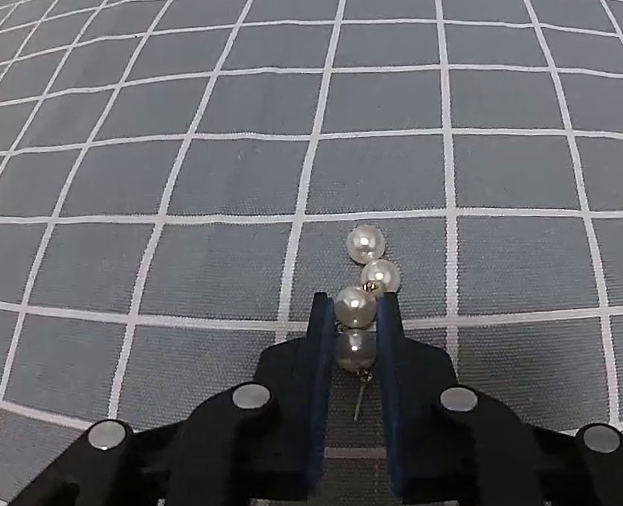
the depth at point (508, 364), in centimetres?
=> Roughly 12.3 cm
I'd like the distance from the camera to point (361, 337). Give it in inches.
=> Roughly 4.9 in
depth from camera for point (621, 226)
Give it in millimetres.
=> Roughly 136 mm
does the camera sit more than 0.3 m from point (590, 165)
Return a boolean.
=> False
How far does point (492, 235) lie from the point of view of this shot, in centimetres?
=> Roughly 14.2 cm
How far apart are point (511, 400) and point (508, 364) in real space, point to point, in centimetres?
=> Roughly 1.1 cm
